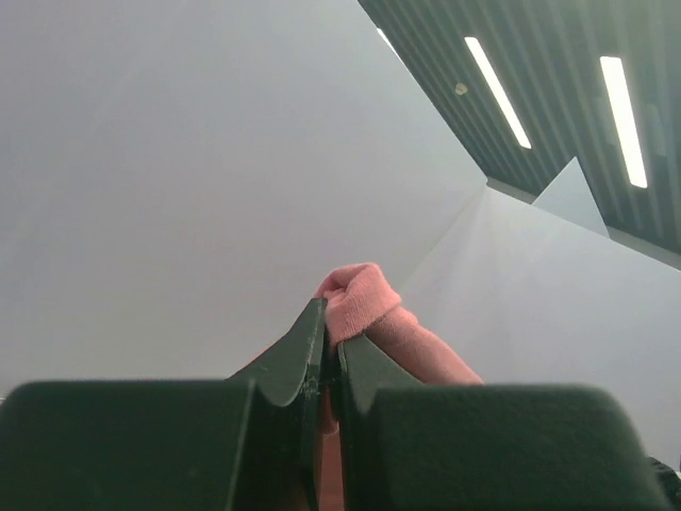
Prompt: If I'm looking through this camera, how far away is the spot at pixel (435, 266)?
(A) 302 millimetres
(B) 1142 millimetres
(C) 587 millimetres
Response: (B) 1142 millimetres

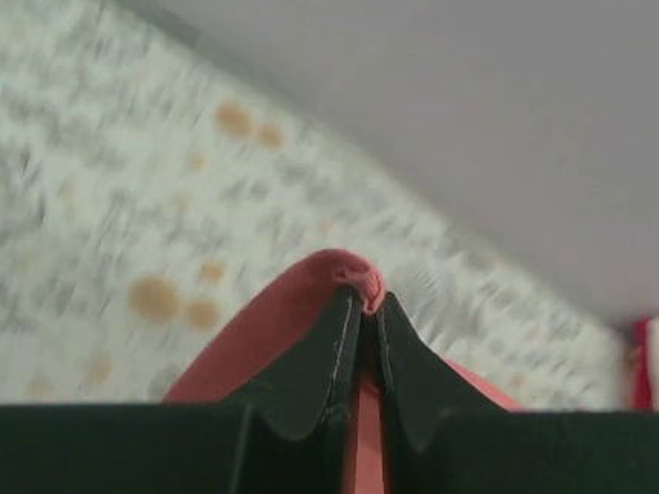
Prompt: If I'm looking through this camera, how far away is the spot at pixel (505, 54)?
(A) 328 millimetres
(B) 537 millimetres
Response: (B) 537 millimetres

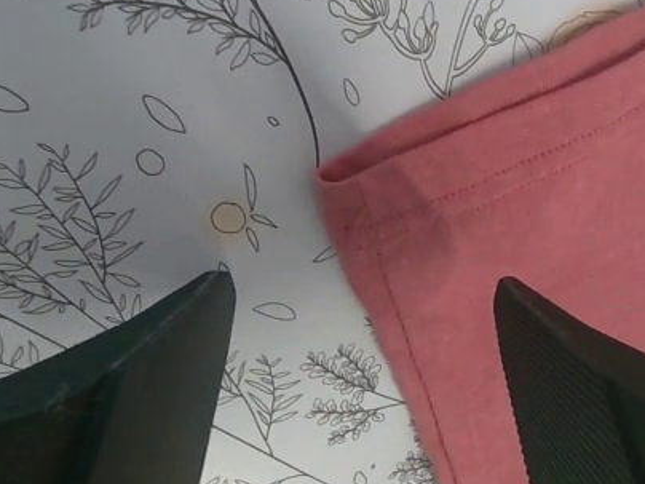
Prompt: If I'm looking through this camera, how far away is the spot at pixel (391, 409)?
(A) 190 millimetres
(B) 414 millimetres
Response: (A) 190 millimetres

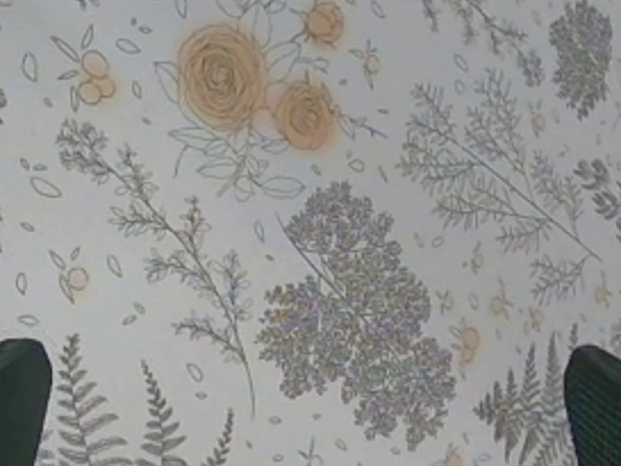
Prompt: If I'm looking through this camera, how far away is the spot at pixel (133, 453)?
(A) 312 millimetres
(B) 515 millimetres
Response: (A) 312 millimetres

